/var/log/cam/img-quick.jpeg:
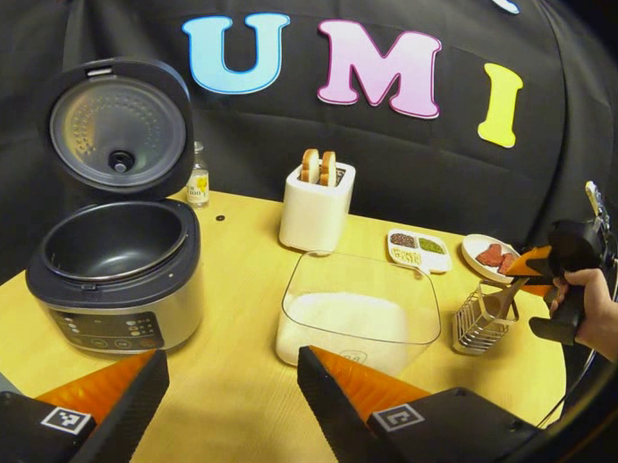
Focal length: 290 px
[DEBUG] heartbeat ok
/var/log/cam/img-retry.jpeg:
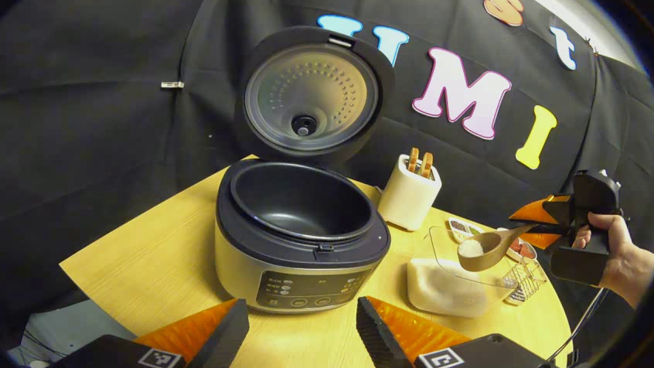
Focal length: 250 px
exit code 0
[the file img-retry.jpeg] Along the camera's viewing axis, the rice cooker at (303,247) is 248 millimetres out.
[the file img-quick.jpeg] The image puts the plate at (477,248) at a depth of 675 millimetres.
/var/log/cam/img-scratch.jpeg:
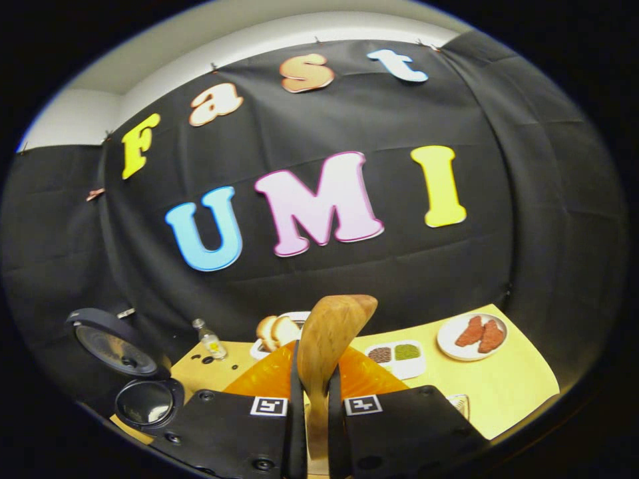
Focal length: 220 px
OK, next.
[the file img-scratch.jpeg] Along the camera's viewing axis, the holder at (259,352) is 393 millimetres out.
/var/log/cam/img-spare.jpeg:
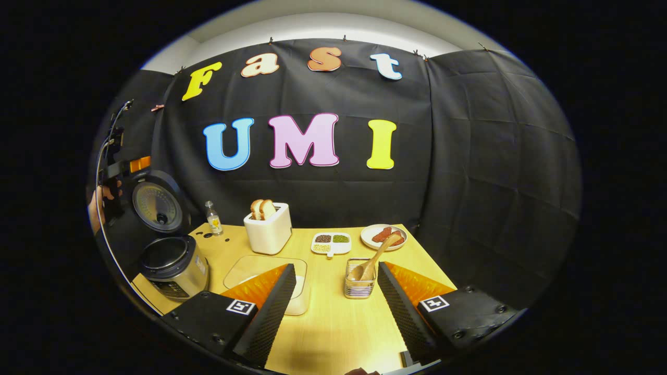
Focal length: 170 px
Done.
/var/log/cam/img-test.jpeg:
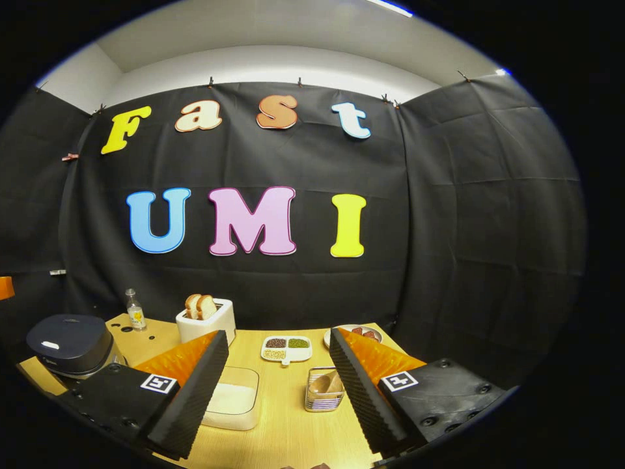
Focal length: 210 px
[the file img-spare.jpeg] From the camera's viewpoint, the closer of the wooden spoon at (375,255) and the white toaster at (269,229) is the wooden spoon.
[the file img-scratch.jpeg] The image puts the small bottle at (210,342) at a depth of 534 millimetres.
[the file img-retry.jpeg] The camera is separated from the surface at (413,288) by 387 millimetres.
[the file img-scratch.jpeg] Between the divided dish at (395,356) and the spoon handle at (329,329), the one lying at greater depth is the divided dish.
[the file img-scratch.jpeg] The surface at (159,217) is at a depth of 679 millimetres.
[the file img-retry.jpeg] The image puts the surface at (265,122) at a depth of 376 millimetres.
